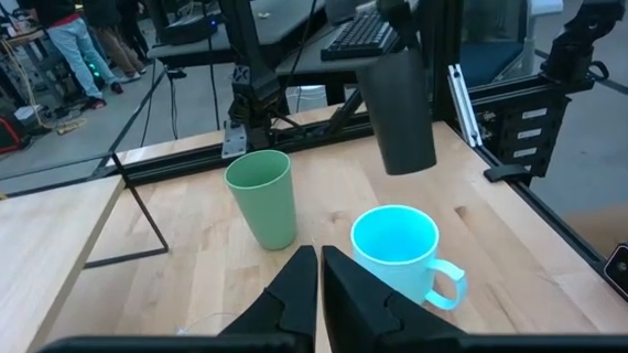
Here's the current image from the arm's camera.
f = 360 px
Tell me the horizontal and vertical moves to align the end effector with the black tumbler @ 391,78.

Right: 102 mm and up: 49 mm

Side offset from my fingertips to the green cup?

Left: 51 mm

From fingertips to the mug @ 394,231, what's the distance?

313 mm

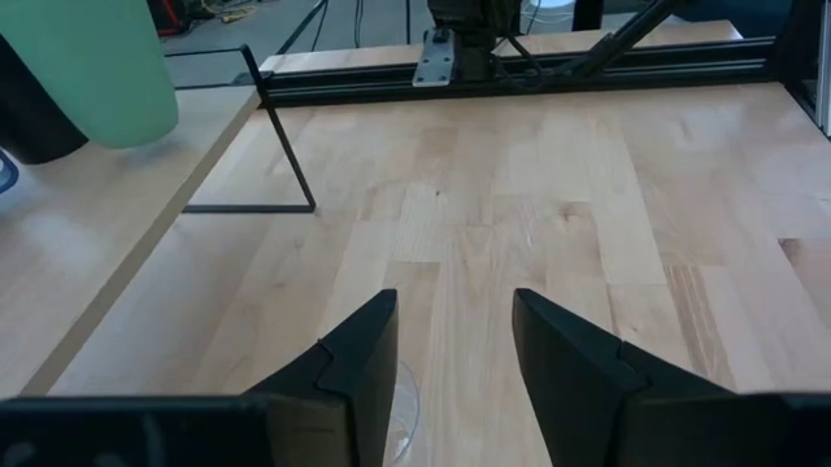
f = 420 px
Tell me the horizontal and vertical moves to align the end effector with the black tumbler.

Left: 288 mm and up: 21 mm

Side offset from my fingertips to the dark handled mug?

Left: 283 mm

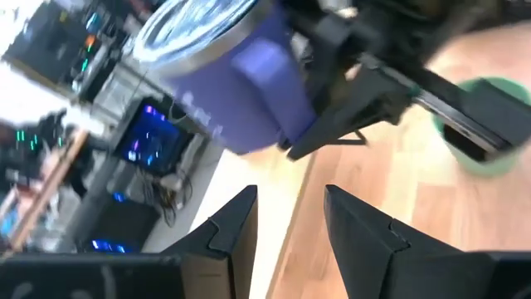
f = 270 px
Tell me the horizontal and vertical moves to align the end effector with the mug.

Left: 34 mm and up: 51 mm

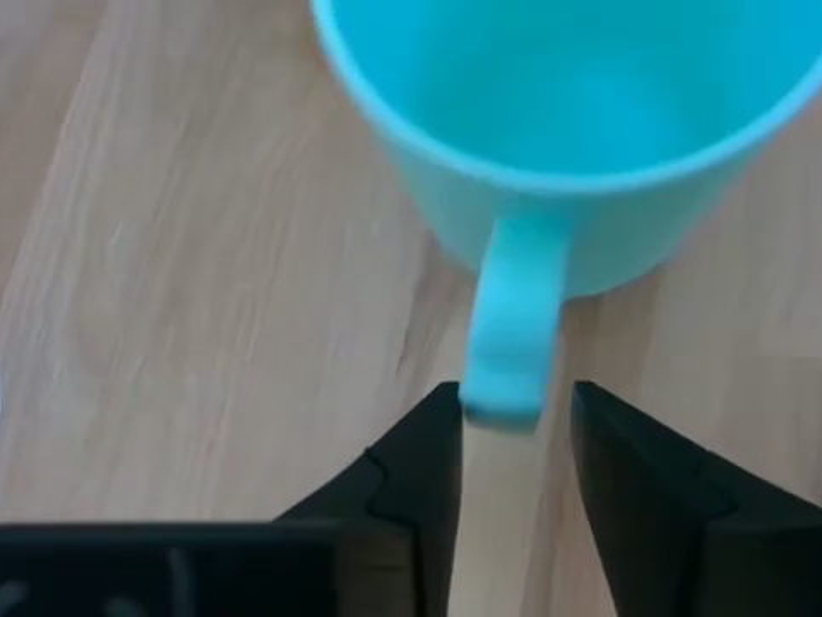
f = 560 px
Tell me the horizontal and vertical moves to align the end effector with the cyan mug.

Right: 16 mm and up: 46 mm

